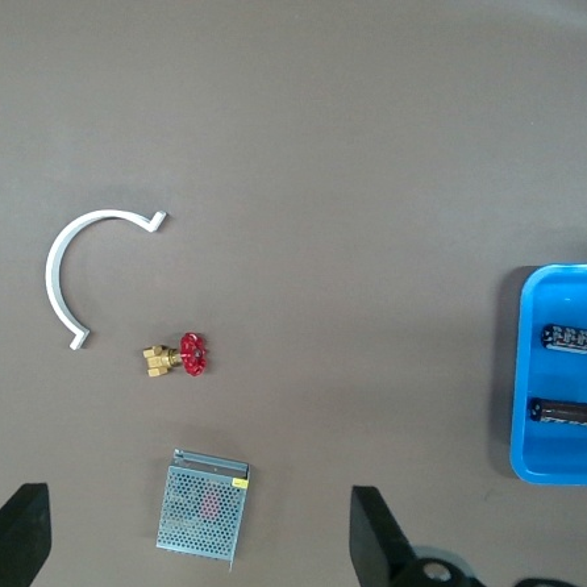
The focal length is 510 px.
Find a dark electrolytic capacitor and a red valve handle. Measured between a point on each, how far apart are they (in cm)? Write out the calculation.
Dark electrolytic capacitor: pixel (557, 336), depth ~ 59.1 cm
Red valve handle: pixel (194, 352), depth ~ 60.1 cm
Gap in the image plane ~ 42.5 cm
Depth gap = 60.1 - 59.1 = 1.0 cm
Distance = sqrt(gap in the image plane**2 + depth gap**2) = sqrt(42.5**2 + 1.0**2) = 42.5 cm
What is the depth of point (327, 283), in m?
0.622
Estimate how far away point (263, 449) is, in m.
0.651
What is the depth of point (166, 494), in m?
0.627
